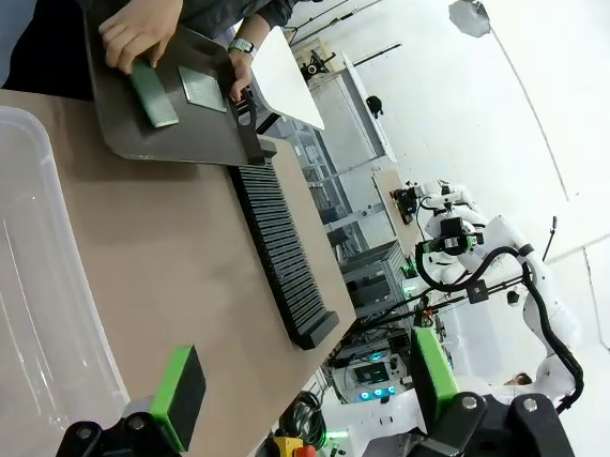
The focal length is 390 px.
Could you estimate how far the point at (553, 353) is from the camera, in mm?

766 mm

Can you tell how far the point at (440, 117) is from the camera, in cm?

405.3 cm

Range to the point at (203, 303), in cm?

59.0 cm

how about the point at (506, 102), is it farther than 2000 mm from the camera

yes

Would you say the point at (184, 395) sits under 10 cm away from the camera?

no

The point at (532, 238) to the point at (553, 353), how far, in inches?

143.3 in

